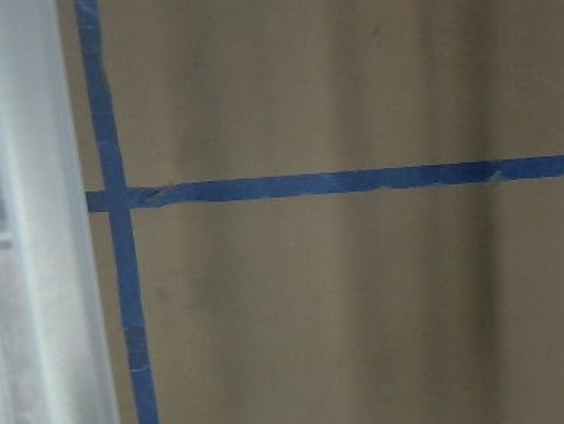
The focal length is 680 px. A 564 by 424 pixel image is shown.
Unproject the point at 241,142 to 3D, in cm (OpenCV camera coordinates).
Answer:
(-1.8, -3.2, 31.2)

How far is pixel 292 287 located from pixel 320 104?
8.8 centimetres

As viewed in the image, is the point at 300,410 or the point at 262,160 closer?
the point at 262,160

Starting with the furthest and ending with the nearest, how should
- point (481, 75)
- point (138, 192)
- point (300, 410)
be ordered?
point (300, 410) → point (138, 192) → point (481, 75)

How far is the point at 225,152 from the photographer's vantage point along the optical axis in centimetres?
31.3

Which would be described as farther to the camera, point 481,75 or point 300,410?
point 300,410

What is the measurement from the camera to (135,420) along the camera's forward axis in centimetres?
34.6

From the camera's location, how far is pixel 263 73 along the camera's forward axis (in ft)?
0.998

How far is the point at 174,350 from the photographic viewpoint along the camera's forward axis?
337 millimetres

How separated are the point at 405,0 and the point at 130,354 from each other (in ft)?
0.695

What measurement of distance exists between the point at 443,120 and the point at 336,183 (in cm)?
5.7

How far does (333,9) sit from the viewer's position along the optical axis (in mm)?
296

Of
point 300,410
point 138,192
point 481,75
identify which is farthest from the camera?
point 300,410

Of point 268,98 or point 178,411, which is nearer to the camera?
point 268,98

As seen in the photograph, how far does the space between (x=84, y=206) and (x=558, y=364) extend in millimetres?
242

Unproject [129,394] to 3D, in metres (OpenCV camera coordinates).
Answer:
(-0.075, 0.090, 0.343)

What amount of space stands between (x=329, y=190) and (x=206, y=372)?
109 mm

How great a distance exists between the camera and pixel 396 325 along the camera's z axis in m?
0.328

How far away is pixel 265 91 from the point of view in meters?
0.306

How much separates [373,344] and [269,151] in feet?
0.353

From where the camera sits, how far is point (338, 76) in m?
0.302

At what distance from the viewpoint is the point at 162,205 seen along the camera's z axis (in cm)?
32.1

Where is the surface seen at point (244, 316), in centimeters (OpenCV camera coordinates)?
(-1.8, 5.1, 33.1)
